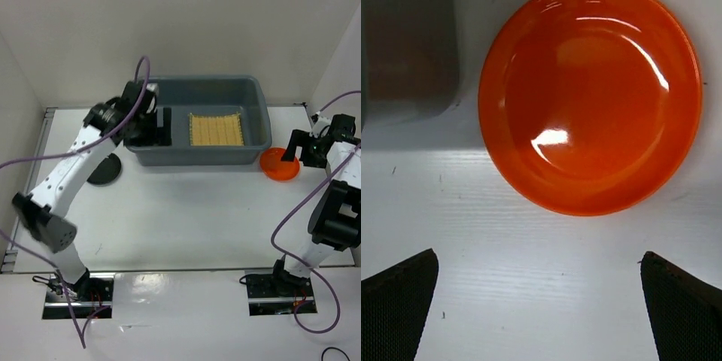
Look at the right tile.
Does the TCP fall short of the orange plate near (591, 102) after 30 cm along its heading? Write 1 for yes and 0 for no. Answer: 0
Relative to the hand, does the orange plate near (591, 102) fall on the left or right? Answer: right
